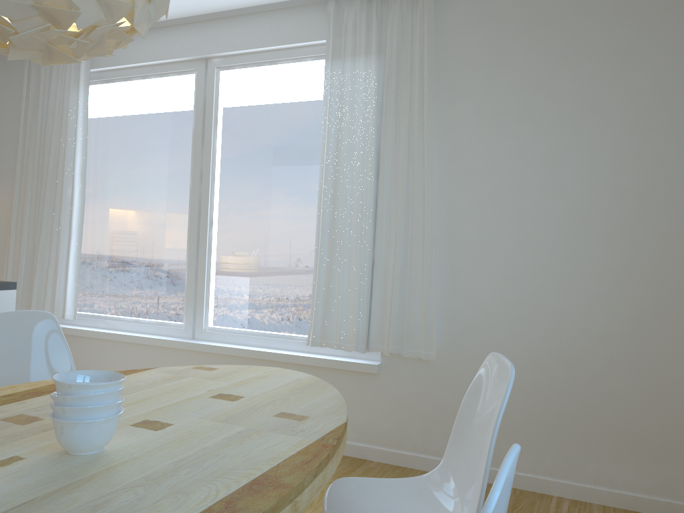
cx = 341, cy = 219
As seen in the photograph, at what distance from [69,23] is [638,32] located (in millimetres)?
2682

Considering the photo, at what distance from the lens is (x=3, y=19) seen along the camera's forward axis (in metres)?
1.20

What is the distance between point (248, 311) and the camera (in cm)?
385

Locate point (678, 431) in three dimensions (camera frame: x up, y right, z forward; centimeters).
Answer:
(-98, 156, 274)

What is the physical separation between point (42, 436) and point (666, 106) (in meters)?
2.89

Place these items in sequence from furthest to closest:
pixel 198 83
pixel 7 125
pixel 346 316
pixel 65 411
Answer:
pixel 7 125
pixel 198 83
pixel 346 316
pixel 65 411

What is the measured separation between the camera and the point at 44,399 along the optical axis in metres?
1.68

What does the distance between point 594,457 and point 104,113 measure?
3949mm

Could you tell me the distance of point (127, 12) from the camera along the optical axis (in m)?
1.31

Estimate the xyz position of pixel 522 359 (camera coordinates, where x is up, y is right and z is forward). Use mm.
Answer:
(-720, 931, 3045)

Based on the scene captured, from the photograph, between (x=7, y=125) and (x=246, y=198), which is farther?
(x=7, y=125)

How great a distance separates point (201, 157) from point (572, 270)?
2.47 m

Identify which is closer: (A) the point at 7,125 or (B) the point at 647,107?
(B) the point at 647,107

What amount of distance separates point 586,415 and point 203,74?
10.3 feet

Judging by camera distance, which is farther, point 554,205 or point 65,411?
point 554,205

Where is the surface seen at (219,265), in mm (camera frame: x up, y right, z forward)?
(-311, -822, 3963)

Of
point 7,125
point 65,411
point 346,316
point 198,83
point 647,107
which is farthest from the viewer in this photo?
point 7,125

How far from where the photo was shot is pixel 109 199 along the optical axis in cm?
440

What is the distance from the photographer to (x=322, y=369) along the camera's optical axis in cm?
350

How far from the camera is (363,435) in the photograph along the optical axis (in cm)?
337

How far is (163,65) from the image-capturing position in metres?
4.22

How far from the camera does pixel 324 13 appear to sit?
3642mm

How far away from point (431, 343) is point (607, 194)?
117 centimetres
